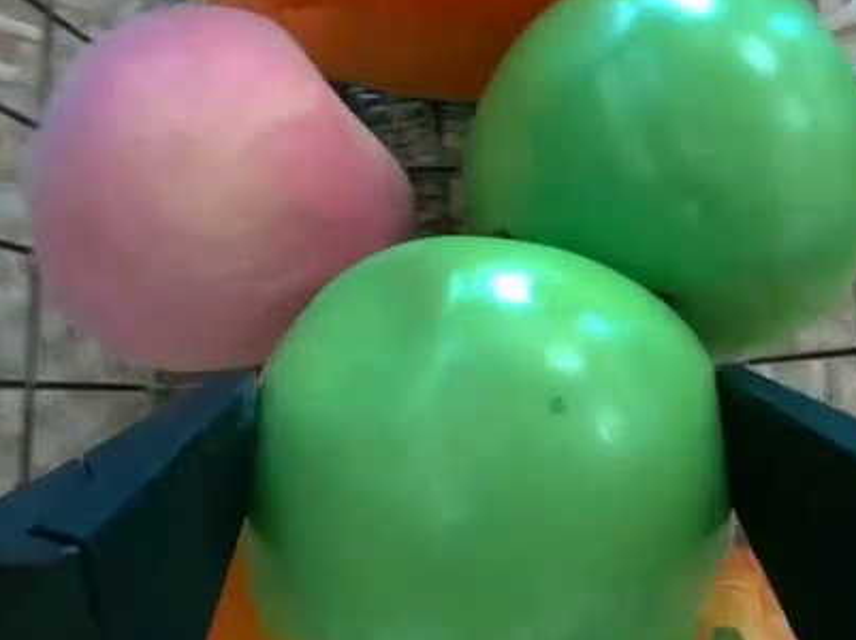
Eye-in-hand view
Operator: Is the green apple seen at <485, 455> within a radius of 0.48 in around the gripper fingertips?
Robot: No.
